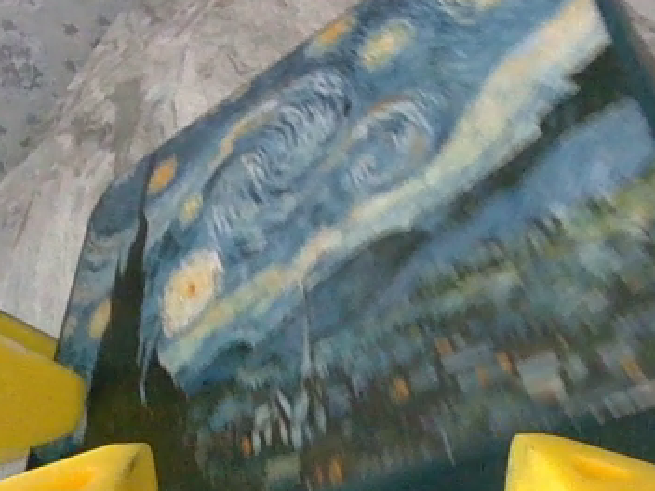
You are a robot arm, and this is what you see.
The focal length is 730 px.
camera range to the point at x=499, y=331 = 4.5 inches
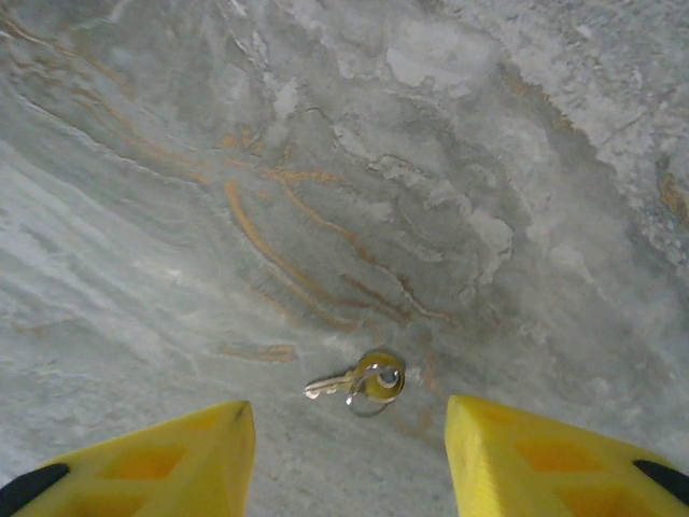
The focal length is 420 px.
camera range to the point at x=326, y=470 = 5.2 inches
